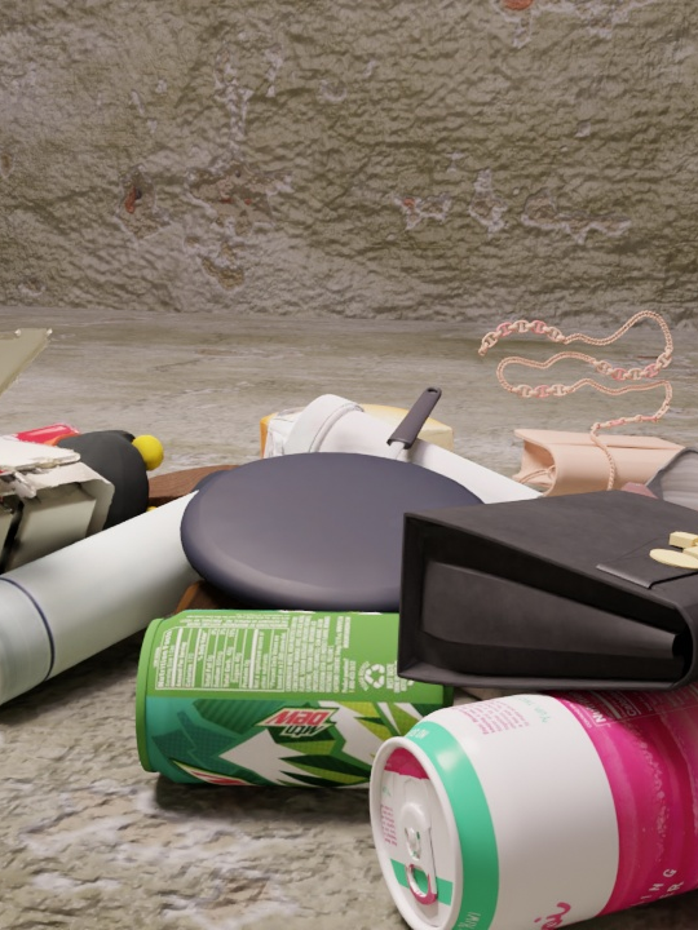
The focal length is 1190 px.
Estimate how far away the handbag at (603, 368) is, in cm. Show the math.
Opposite edges: (478, 352), (673, 352)
True size ~ 17.9 cm
Size in the image = 673 - 478 = 195 px
Depth = focal length * true size / size in the image = 1190 * 17.9 / 195 = 109.2 cm
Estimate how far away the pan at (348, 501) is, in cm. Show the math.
Opposite edges: (199, 590), (463, 485)
True size ~ 19.2 cm
Size in the image = sqrt((463 - 199)**2 + (590 - 485)**2) = 284 px
Depth = focal length * true size / size in the image = 1190 * 19.2 / 284 = 80.5 cm
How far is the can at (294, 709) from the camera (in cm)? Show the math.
Opposite edges: (135, 693), (452, 701)
True size ~ 15.2 cm
Size in the image = sqrt((452 - 135)**2 + (701 - 693)**2) = 317 px
Depth = focal length * true size / size in the image = 1190 * 15.2 / 317 = 57.1 cm
